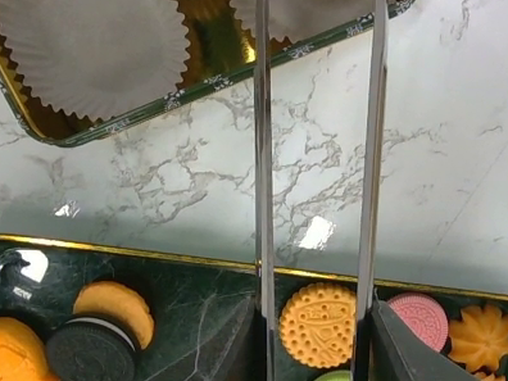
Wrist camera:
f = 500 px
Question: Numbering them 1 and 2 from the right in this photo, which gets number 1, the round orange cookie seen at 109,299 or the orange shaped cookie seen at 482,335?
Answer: The orange shaped cookie.

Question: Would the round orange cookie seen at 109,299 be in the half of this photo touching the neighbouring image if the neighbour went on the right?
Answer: No.

